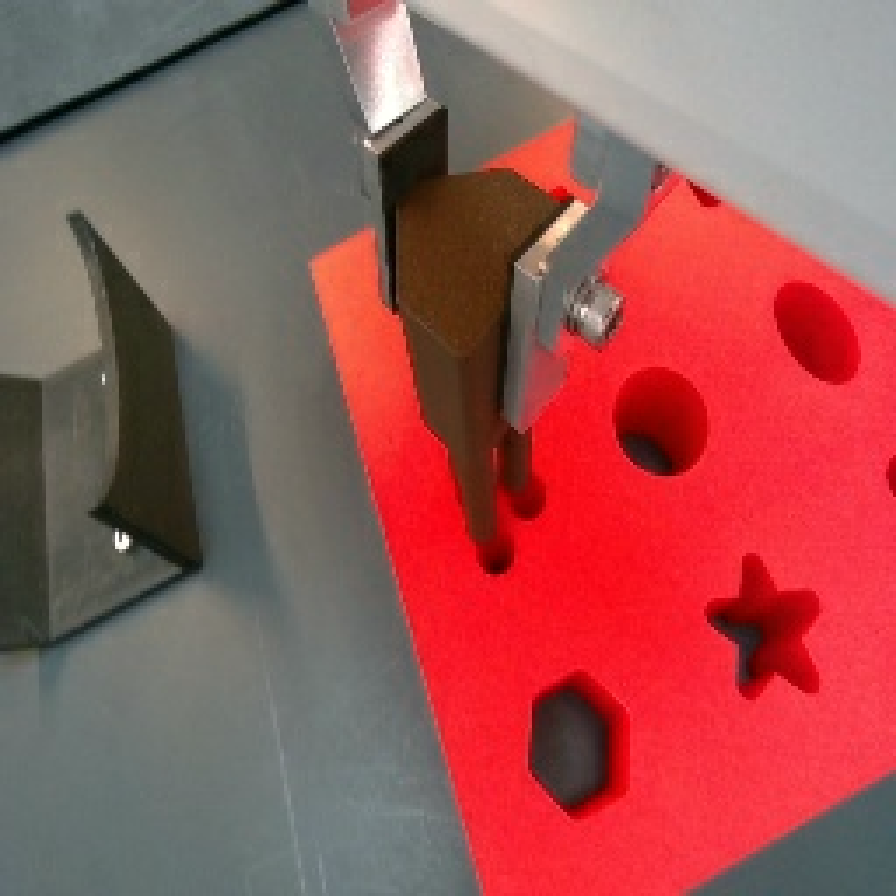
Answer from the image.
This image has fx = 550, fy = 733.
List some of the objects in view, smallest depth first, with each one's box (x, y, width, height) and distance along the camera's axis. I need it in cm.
1. red shape sorting board: [312, 182, 584, 714]; 19.3 cm
2. black curved bracket: [0, 214, 203, 434]; 20.8 cm

